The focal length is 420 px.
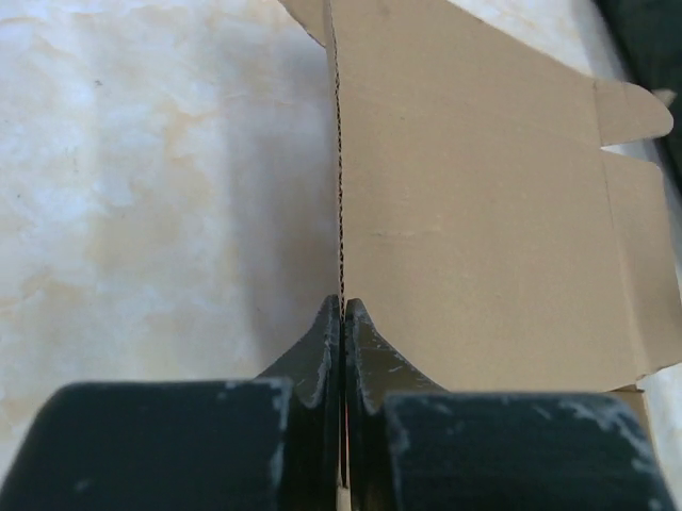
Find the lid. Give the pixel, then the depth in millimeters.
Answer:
(480, 213), 238 millimeters

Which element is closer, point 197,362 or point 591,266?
point 197,362

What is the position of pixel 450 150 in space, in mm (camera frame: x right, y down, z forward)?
(59, -60, 235)

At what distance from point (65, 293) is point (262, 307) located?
10.2 centimetres

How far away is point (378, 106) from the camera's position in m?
0.212

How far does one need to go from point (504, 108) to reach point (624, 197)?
0.437 ft

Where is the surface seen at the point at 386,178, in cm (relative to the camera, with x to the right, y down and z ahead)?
(2.0, -3.9, 20.7)

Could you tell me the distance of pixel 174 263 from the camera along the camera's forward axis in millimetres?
235

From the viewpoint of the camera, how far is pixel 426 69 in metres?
0.235

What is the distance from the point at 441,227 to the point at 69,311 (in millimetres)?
196

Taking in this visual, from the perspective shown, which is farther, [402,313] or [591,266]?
[591,266]

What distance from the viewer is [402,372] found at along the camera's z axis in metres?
0.085

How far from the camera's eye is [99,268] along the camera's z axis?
8.58 inches

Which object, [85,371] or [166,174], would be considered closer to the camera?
[85,371]

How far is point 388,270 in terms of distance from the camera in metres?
0.198

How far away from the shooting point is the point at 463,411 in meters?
0.033

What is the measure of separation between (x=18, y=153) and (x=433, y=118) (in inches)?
8.66

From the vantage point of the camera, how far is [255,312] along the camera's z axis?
249 mm
